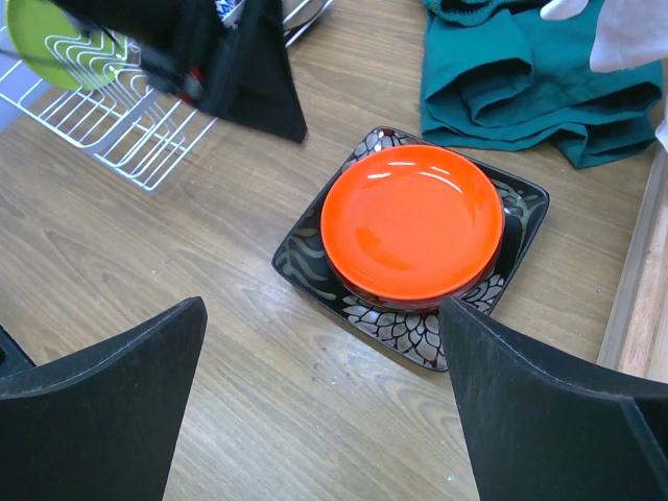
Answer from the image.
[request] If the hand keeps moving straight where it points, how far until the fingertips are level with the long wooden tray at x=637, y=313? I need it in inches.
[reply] 2.5 inches
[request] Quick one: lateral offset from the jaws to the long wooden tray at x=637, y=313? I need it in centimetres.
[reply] Right: 21.1 centimetres
